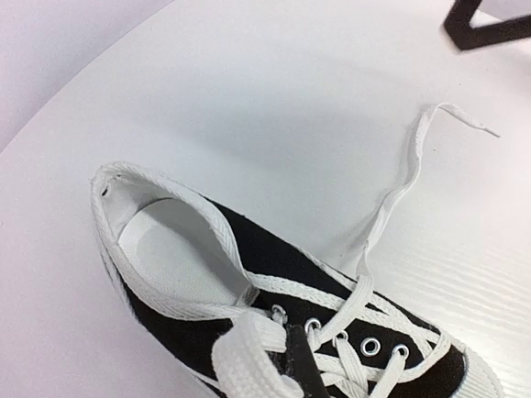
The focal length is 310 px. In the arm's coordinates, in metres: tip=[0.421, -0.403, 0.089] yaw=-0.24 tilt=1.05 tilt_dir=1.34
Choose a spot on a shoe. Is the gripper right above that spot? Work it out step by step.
Shoe: pixel (221, 290)
Where the gripper would land: (284, 353)
Offset right in the image ≈ -0.033 m
Offset up in the image ≈ 0.030 m
Image right, in the arm's axes = (cos(yaw), sin(yaw)) = (cos(-0.24), sin(-0.24)) = (0.971, -0.238)
Image up, in the arm's axes = (-sin(yaw), cos(yaw)) = (0.238, 0.971)
Move = offset right · image right + offset up · image up = -0.033 · (0.971, -0.238) + 0.030 · (0.238, 0.971) = (-0.025, 0.037) m
New position = tip + move = (0.421, -0.403) + (-0.025, 0.037) = (0.396, -0.366) m
Distance to move = √((-0.025)² + 0.037²) = 0.045 m
Lined up (within 0.02 m)? 0.045 ≥ 0.02, so no
